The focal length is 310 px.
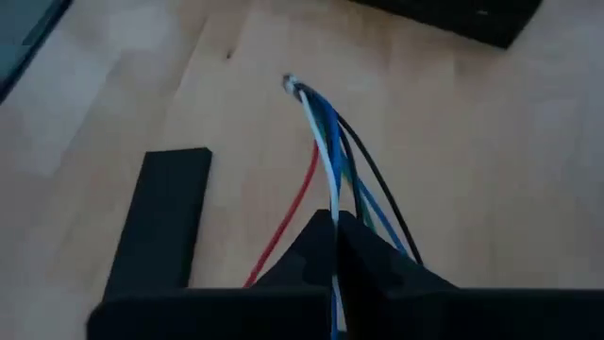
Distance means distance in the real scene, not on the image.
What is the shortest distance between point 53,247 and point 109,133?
3.81 inches

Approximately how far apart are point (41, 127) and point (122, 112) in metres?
0.088

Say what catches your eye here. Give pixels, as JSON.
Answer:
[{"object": "cables", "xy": [325, 142]}]

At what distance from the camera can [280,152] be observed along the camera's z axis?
0.696 feet

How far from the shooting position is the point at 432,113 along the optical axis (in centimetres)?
19.8

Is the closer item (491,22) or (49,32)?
(491,22)

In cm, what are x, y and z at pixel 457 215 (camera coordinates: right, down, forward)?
(8.4, 2.4, 16.9)

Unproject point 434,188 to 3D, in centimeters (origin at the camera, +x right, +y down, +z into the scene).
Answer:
(7.6, 1.0, 17.8)

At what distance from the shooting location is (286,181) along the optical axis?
0.201m

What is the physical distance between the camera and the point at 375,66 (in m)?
0.225

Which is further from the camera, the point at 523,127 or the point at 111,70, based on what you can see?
the point at 111,70

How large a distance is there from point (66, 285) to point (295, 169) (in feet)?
0.569

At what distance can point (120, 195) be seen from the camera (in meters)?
0.228

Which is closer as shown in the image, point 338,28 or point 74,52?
point 338,28

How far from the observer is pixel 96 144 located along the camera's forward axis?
257mm

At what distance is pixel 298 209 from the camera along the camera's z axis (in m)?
0.192

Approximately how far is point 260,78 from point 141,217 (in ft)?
0.442

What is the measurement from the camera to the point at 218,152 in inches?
8.81
